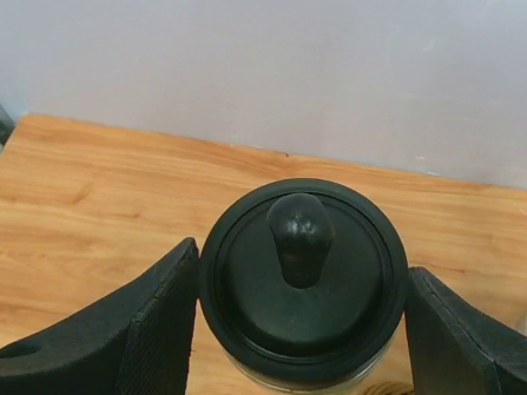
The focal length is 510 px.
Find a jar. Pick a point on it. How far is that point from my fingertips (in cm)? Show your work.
Where the fingertips would meet: at (316, 273), depth ≈ 14.9 cm
Jar: at (304, 284), depth ≈ 12.3 cm
Forward = object depth − fingertip depth = 12.3 − 14.9 = -2.6 cm
Right of the fingertips ≈ -0.3 cm
Down from the fingertips ≈ -0.1 cm
Total distance = √(forward² + right² + down²) = √((-2.6)² + (-0.3)² + (-0.1)²) = 2.6 cm
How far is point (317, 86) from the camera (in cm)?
41.4
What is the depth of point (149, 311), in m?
0.095
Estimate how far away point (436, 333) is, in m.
0.107
